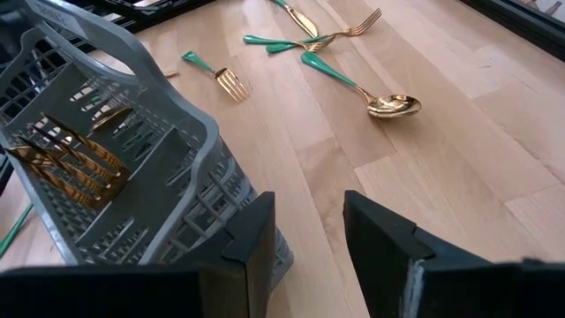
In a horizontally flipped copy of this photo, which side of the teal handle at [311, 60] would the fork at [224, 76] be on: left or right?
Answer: Right.
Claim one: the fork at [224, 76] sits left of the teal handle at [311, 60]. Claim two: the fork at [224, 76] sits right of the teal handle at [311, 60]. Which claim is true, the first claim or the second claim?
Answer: The first claim.
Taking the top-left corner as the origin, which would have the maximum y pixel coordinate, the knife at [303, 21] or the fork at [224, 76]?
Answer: The fork.
